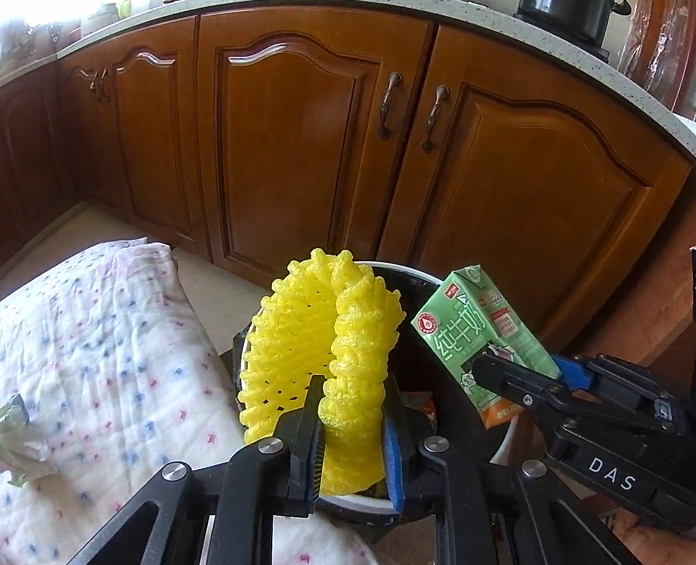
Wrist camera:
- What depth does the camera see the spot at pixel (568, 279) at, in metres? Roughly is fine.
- About 0.53 m from the camera.
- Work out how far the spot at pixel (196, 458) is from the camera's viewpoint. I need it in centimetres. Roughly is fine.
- Around 17 cm.
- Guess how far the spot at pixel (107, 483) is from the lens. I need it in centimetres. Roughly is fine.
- The camera is 14 cm from the spot at pixel (107, 483).
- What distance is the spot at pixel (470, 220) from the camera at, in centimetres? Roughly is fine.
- Maybe 55 cm.
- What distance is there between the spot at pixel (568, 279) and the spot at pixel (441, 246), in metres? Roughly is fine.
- I get 0.27 m.
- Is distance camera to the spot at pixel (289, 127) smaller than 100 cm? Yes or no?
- Yes
